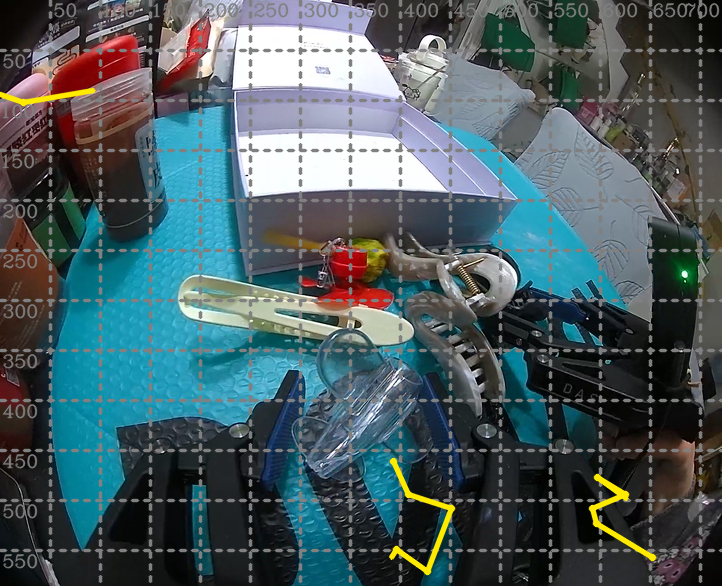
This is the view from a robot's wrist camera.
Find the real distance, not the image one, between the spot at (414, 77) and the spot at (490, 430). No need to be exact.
585 millimeters
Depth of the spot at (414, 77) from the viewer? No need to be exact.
396 millimeters
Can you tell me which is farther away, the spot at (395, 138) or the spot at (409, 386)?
the spot at (395, 138)
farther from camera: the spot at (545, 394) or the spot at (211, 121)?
the spot at (211, 121)
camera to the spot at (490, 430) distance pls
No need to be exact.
73 millimeters
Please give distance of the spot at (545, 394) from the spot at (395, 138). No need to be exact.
352 millimeters
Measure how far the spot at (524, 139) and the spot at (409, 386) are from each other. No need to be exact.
2301 millimeters
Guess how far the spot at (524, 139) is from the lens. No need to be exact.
1552 millimeters
